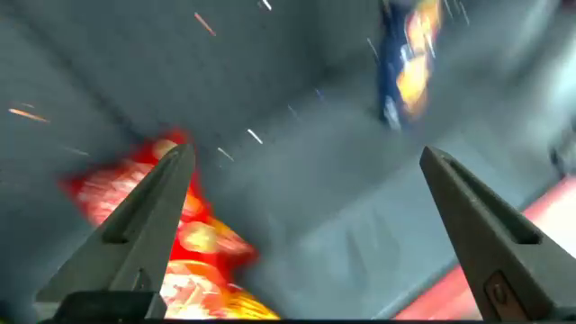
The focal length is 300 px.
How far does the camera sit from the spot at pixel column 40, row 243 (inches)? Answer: 14.7
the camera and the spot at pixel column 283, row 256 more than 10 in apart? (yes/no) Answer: Yes.
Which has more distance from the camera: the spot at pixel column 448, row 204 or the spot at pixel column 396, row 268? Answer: spot at pixel column 396, row 268
